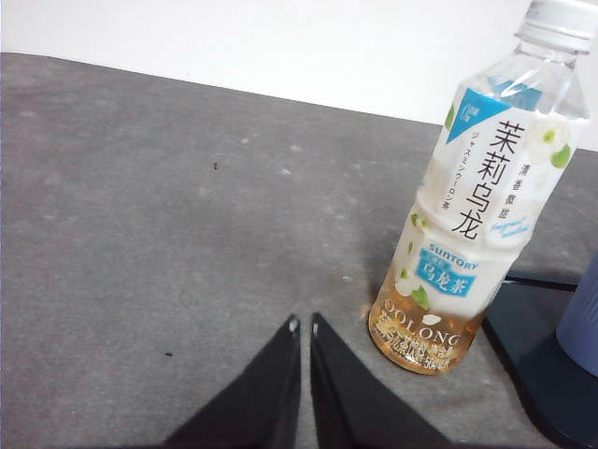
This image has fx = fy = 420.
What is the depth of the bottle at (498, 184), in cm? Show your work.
Real size ≈ 5.9 cm
Opposite edges: (432, 154), (544, 206)
Apparent size = √((544 - 432)² + (206 - 154)²) = 123 px
Depth = focal length × real size / apparent size = 420 × 5.9 / 123 = 20.1 cm
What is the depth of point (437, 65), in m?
0.690
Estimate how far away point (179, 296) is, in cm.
28.8
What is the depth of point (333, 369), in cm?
8.8
